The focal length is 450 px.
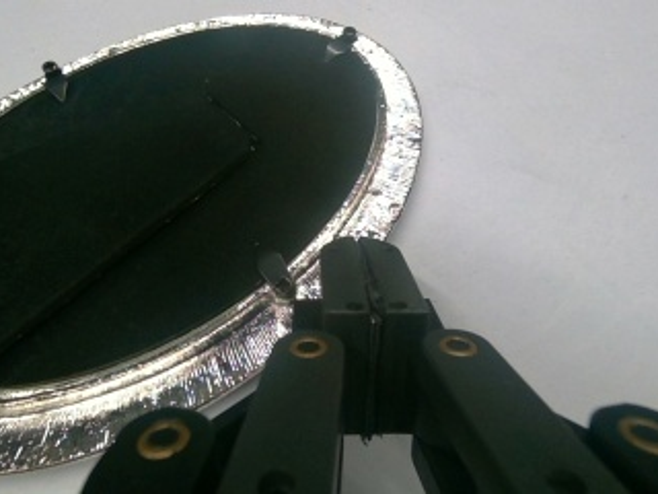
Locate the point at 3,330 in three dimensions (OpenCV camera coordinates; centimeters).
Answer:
(-6.7, 1.7, 8.9)

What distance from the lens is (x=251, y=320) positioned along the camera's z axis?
0.294ft

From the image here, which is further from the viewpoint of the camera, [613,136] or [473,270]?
[613,136]

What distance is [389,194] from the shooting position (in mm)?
110

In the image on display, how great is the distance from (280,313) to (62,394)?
0.044m

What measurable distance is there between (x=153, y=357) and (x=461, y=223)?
8.7 cm

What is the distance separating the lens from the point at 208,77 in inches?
5.58

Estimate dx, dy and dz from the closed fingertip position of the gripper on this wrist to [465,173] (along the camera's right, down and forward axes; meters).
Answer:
(0.036, -0.028, 0.023)

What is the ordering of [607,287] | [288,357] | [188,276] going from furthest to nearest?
[607,287]
[188,276]
[288,357]

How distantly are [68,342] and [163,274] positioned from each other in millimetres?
23

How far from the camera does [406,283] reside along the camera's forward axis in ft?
0.266

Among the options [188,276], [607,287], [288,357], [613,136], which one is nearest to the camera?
[288,357]

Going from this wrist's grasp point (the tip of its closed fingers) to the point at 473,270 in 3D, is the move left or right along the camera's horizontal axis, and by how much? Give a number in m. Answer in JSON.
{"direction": "right", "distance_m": 0.033}

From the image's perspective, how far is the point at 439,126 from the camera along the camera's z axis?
0.145m

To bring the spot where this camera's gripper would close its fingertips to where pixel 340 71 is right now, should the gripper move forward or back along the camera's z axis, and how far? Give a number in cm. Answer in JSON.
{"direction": "forward", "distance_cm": 3.0}

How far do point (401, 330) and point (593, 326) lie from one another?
0.218ft

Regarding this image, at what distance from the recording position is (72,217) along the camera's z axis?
4.11 inches

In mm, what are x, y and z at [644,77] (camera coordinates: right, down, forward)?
(110, -59, 157)

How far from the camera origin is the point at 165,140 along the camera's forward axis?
0.400 feet

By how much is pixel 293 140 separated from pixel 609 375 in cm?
9.7

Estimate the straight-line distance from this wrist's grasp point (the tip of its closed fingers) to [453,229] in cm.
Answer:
3.4

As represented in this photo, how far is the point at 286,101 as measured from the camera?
133 mm

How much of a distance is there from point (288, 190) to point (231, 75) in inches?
2.27

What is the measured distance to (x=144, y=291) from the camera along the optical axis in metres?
0.094

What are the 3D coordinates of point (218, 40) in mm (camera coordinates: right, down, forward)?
(-39, -73, 157)

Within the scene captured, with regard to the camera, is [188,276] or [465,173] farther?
[465,173]

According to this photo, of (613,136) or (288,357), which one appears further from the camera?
(613,136)
